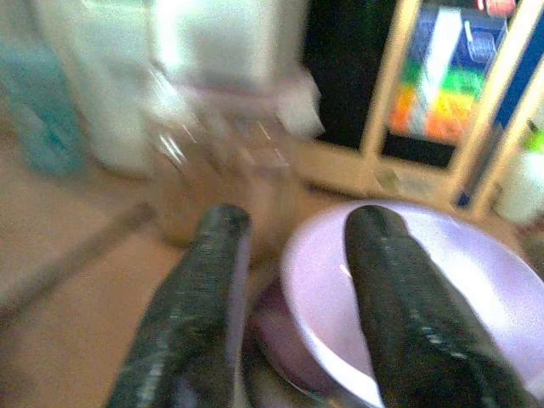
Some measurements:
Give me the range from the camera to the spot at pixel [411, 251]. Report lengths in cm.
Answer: The distance from the camera to the spot at pixel [411, 251] is 7.4 centimeters.
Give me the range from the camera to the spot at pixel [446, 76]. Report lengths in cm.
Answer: The distance from the camera to the spot at pixel [446, 76] is 29.9 centimeters.
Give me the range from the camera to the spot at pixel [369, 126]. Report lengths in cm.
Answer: The distance from the camera to the spot at pixel [369, 126] is 33.9 centimeters.
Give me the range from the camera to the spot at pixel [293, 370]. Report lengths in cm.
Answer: The distance from the camera to the spot at pixel [293, 370] is 20.5 centimeters.
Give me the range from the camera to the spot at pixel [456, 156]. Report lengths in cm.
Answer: The distance from the camera to the spot at pixel [456, 156] is 32.9 centimeters.
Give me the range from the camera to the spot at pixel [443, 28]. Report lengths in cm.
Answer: The distance from the camera to the spot at pixel [443, 28] is 28.3 centimeters.
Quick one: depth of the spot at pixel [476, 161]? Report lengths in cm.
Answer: The camera is separated from the spot at pixel [476, 161] by 32.7 centimeters.
